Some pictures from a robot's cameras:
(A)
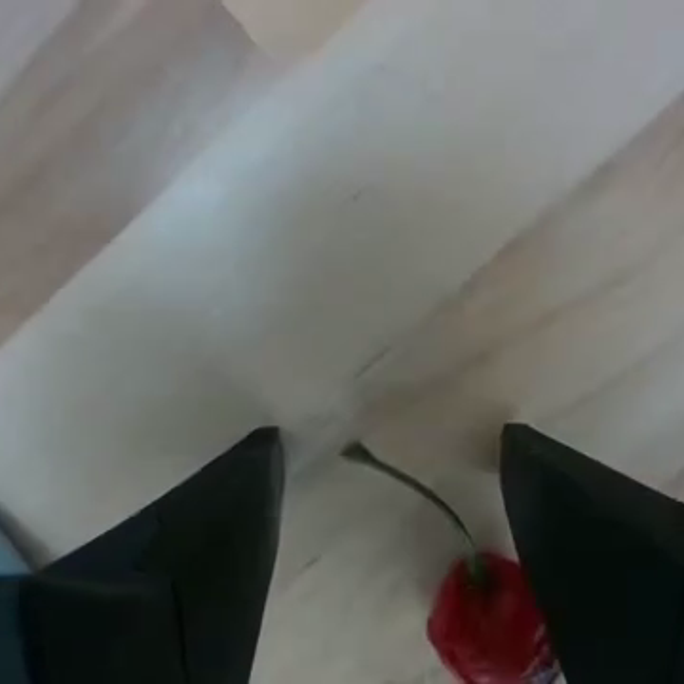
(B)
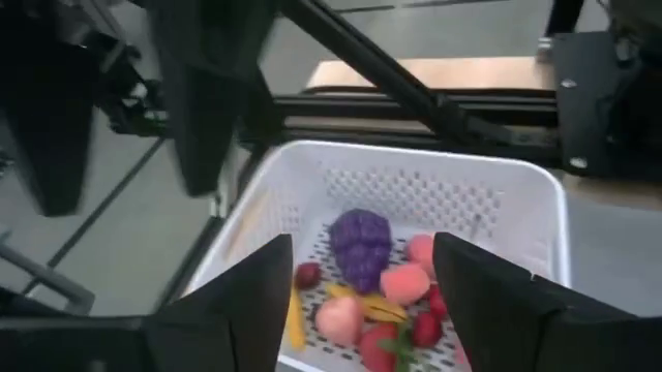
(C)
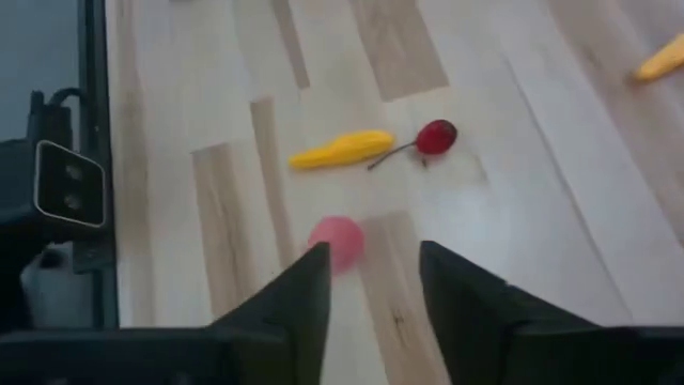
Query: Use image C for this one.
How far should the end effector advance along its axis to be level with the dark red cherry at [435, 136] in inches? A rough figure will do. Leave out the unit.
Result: 4
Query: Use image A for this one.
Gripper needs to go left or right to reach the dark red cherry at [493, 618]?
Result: right
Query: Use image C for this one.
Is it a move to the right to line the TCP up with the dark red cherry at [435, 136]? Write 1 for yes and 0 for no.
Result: 1
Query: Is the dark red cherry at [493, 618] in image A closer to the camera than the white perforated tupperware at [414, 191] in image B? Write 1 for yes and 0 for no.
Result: 1
